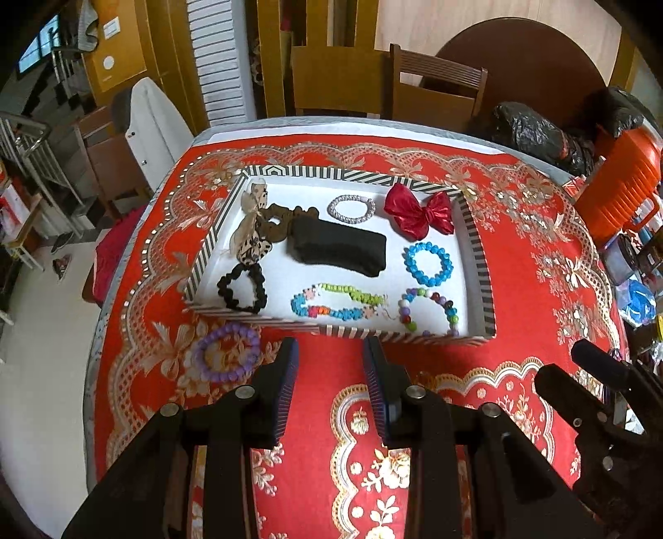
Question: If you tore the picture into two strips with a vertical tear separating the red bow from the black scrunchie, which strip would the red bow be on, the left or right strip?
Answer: Right

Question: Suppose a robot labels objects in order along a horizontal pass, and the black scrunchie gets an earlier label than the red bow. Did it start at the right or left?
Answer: Left

